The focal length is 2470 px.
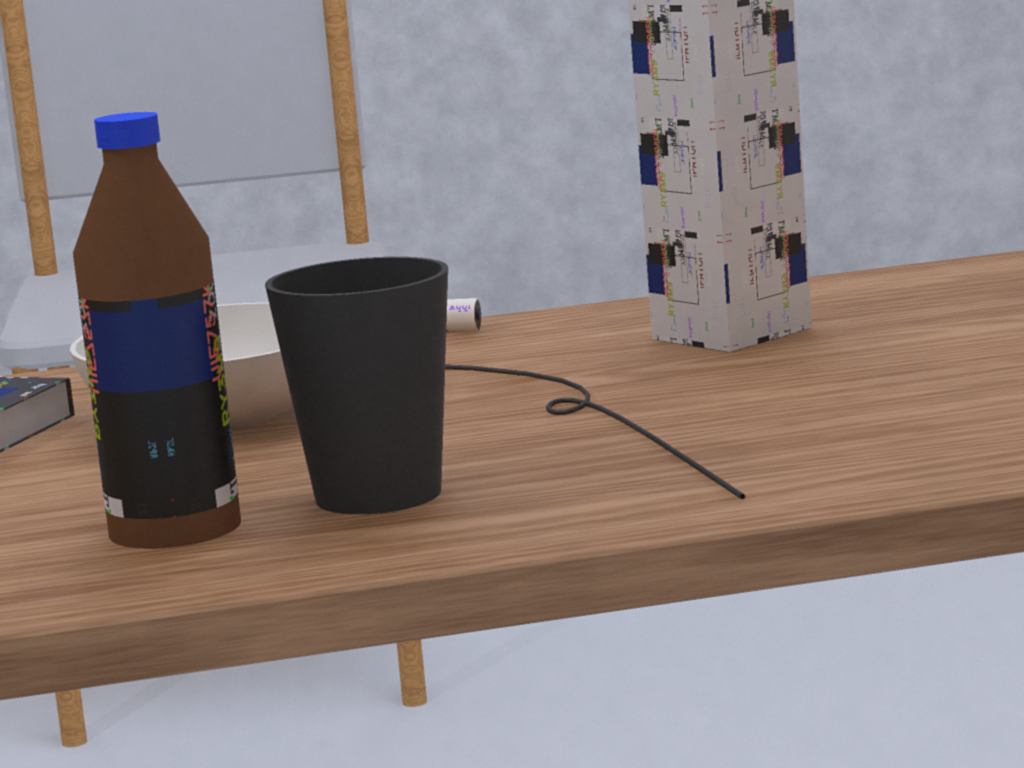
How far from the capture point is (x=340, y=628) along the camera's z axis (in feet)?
3.644

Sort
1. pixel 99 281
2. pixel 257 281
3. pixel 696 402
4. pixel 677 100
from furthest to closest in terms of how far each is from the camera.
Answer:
1. pixel 257 281
2. pixel 677 100
3. pixel 696 402
4. pixel 99 281

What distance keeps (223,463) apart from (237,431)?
7.88 inches

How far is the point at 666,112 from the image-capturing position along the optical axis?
1478 millimetres

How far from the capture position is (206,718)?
2.785 m

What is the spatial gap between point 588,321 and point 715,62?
226 mm

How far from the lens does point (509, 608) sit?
44.26 inches

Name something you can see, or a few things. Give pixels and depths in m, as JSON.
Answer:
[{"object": "cup", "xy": [366, 377], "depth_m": 1.191}]

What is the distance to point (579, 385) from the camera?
1423mm

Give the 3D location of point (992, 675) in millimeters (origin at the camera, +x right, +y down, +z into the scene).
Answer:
(527, 320, 2714)

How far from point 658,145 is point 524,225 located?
3056 mm

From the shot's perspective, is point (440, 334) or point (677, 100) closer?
point (440, 334)

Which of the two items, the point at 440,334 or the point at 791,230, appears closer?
the point at 440,334

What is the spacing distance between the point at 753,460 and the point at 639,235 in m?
3.334

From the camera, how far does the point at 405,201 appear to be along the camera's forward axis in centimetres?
450.7

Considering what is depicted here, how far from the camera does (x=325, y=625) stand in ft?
3.638

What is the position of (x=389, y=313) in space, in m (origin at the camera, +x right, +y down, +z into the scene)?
(-0.059, -0.034, 1.183)

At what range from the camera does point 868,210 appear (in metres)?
4.607
